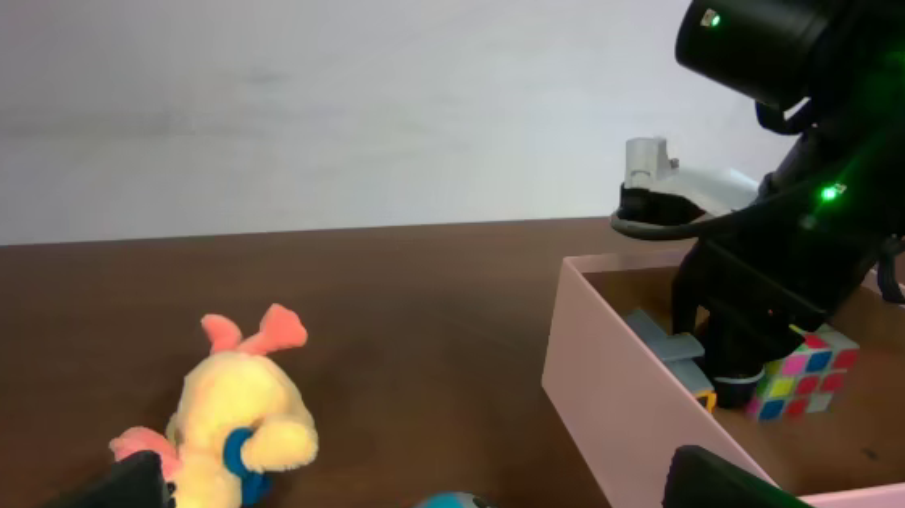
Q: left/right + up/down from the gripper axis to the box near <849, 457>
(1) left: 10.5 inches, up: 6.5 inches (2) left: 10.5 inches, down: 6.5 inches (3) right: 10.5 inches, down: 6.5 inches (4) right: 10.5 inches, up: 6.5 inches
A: (3)
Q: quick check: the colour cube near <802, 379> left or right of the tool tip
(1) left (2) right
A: (2)
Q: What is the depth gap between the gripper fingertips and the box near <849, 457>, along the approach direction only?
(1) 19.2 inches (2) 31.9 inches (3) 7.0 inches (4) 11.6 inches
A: (3)
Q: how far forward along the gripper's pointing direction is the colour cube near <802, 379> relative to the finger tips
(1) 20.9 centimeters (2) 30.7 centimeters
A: (1)
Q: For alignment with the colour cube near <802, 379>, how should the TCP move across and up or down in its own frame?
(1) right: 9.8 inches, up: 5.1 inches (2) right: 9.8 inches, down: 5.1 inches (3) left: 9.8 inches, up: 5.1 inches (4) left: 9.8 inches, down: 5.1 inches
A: (2)
